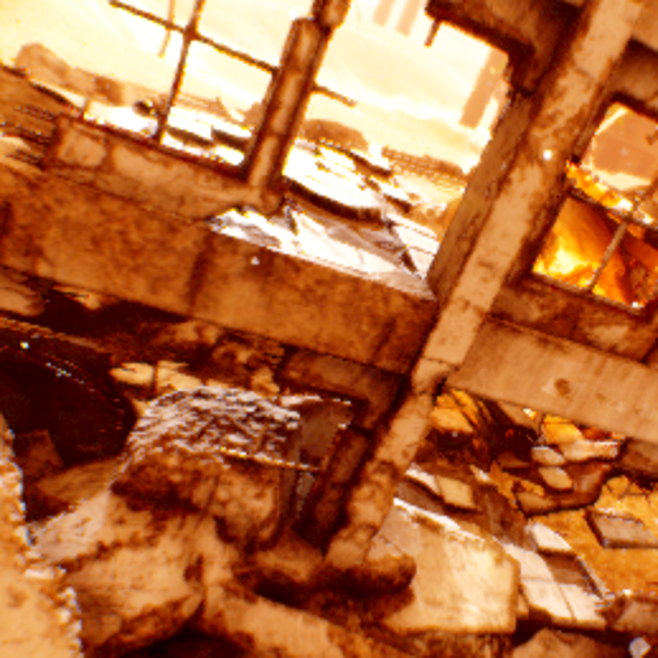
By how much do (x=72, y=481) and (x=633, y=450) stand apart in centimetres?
548

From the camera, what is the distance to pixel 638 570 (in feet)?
34.1

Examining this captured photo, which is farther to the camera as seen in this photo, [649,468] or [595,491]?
[595,491]

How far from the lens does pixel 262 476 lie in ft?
22.9

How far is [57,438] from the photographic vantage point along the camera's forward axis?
9210 mm

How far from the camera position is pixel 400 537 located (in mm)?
8329

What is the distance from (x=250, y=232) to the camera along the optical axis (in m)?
6.07

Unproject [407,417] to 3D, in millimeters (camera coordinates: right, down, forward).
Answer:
(687, 738, 6651)

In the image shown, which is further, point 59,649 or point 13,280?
point 13,280

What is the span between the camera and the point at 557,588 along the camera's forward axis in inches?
346

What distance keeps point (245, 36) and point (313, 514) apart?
192 feet

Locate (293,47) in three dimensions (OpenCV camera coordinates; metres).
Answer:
(-0.19, -1.83, 5.44)

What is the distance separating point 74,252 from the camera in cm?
576

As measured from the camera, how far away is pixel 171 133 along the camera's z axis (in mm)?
7793

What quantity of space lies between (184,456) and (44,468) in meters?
2.43

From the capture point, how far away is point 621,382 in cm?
688

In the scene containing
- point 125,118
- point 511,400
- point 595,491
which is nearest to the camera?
point 511,400

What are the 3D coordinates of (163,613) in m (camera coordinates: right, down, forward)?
(-1.19, 2.16, 6.38)

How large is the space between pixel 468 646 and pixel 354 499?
2114mm

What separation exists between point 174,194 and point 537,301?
2.91 m

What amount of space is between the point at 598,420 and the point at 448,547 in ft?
7.70

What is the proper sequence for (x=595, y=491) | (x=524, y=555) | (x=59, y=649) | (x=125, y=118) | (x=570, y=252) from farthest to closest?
(x=570, y=252) → (x=595, y=491) → (x=524, y=555) → (x=125, y=118) → (x=59, y=649)
